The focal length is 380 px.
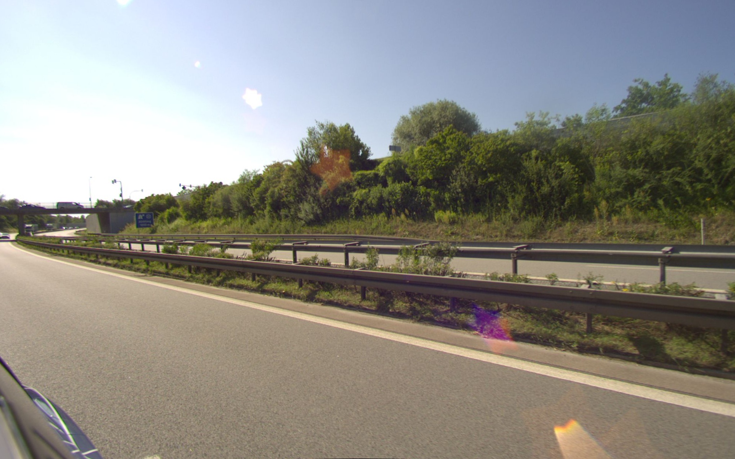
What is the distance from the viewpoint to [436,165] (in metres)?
27.2

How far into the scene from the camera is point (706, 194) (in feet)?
57.4

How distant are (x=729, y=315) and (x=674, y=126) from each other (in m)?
20.9

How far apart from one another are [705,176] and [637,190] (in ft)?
8.72

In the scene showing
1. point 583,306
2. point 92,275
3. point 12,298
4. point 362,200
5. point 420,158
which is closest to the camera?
point 583,306

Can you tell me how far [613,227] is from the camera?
62.6ft

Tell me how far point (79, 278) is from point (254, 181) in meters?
32.6

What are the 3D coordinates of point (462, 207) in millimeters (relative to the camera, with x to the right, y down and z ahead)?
(6678, -1369, 25383)

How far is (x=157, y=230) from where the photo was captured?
206 ft

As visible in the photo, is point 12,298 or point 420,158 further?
point 420,158

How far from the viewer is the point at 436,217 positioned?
1032 inches

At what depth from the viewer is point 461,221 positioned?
25.0 meters

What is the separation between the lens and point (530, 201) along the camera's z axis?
22.3 meters

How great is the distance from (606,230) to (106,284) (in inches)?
842

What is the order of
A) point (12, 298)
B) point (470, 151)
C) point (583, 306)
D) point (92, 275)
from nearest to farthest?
point (583, 306) < point (12, 298) < point (92, 275) < point (470, 151)

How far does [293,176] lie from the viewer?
38147mm

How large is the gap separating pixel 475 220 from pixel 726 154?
480 inches

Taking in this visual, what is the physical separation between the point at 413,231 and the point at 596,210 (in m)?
11.0

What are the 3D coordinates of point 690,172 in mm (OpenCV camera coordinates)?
(15376, -2527, 17893)

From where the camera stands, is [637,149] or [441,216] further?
[441,216]

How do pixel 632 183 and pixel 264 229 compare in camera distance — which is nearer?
pixel 632 183

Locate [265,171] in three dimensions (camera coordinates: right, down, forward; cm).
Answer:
(-1131, -651, 4484)

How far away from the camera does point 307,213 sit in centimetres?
3572
